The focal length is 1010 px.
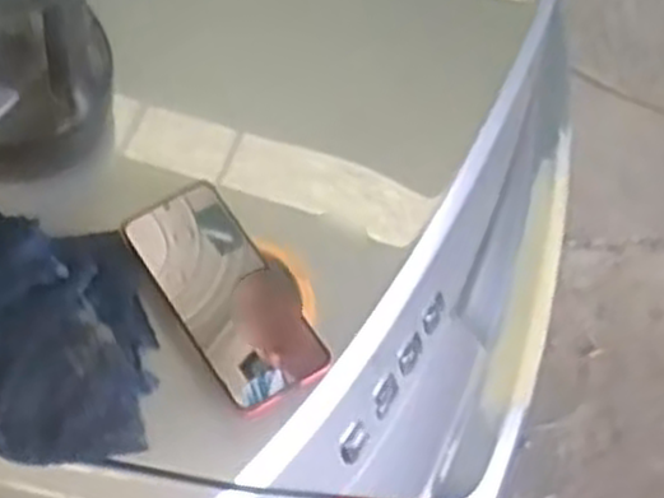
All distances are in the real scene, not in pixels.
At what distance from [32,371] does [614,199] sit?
1605 mm

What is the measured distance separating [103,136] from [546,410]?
1.259m

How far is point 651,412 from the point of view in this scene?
173.4cm

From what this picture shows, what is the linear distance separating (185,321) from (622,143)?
163.3cm

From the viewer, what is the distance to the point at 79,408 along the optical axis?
62.2cm

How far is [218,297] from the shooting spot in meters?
0.668

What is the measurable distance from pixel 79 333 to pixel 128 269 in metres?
0.056

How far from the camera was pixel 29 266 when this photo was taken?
657 mm

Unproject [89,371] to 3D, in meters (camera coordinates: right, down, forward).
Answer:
(-0.155, 0.078, 0.632)

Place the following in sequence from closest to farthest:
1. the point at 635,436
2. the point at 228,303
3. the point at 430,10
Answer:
the point at 228,303 < the point at 430,10 < the point at 635,436

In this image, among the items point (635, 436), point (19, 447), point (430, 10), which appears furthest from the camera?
point (635, 436)

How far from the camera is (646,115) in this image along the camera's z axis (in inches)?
85.77

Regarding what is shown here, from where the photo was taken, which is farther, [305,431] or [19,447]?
[305,431]

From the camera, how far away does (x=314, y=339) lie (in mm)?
661

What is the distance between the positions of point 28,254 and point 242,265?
14.5 centimetres

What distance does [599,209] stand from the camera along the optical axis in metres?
2.023

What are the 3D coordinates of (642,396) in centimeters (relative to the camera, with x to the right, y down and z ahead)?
(52.0, 25.1, 175.0)

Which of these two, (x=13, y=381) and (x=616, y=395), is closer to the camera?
(x=13, y=381)

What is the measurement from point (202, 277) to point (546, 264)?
64.6cm

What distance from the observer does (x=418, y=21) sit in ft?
3.533

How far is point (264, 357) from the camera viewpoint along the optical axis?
653 mm

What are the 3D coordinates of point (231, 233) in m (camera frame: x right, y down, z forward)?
(-0.069, -0.010, 0.688)

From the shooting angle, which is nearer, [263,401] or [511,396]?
[263,401]
